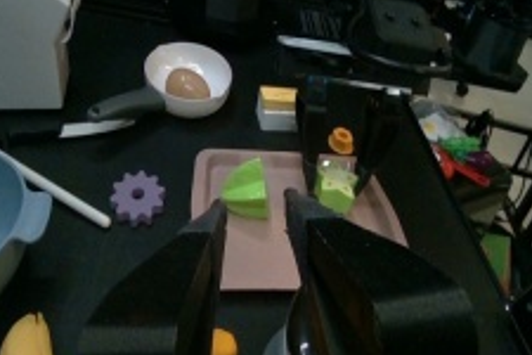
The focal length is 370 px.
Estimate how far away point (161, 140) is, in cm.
44.0
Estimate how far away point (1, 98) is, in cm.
41.4
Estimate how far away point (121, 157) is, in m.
0.410
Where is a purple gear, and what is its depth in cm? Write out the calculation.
Location: (135, 199)
Edges: (109, 198), (164, 198)
Span in the image = 164 - 109 = 55 px
Physical span: about 5.2 cm
Depth = focal length * physical span / span in the image = 370 * 5.2 / 55 = 35.0 cm
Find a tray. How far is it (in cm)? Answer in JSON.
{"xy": [249, 252], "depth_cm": 35.8}
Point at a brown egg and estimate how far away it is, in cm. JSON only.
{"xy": [187, 79], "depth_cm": 46.7}
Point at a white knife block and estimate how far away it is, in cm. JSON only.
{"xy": [17, 29], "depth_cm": 38.6}
